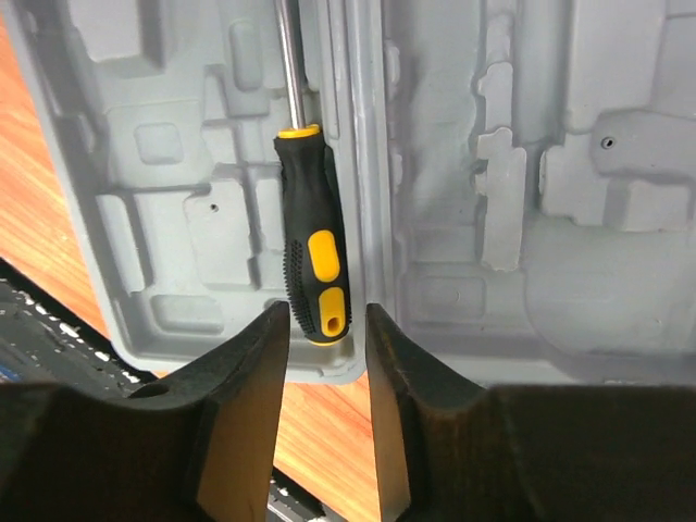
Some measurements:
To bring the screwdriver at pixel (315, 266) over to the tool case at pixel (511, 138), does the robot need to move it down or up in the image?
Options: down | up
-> up
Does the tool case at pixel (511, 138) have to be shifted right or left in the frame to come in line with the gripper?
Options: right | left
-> left
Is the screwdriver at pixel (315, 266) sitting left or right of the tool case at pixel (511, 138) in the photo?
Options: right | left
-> left
